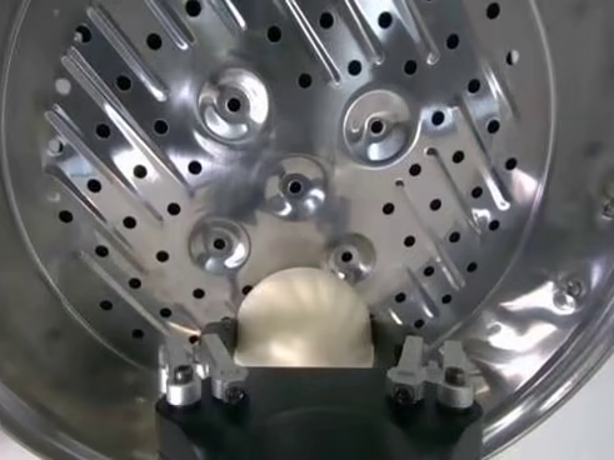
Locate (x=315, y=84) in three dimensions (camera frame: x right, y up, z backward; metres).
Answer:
(0.004, 0.070, -0.200)

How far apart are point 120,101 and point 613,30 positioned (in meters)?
0.210

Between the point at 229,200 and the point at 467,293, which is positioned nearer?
the point at 229,200

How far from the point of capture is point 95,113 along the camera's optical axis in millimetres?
189

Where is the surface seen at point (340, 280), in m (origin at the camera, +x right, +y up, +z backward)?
(0.019, -0.029, -0.238)

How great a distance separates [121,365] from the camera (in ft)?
0.760

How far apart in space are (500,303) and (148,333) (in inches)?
8.15

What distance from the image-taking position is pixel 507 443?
203 millimetres

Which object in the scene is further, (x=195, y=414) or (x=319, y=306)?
(x=319, y=306)

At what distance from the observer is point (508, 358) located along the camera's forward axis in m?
0.224

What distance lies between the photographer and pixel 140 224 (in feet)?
0.697

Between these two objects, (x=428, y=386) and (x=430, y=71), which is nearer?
(x=428, y=386)

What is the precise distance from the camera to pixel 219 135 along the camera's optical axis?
20.2cm

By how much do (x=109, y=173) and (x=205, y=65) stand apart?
2.78 inches

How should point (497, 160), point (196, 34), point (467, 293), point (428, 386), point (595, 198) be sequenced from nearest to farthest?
point (428, 386) → point (196, 34) → point (595, 198) → point (497, 160) → point (467, 293)

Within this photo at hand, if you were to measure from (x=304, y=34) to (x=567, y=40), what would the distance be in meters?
0.122

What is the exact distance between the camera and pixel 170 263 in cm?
22.3

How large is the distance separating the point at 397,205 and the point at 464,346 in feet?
0.315

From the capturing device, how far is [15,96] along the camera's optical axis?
17.7 centimetres

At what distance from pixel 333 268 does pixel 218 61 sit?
12.4 centimetres

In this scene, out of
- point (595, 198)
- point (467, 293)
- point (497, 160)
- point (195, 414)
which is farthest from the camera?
point (467, 293)

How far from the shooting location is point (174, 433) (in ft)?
0.426

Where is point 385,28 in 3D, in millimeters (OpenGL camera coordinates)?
(36, 94, -195)
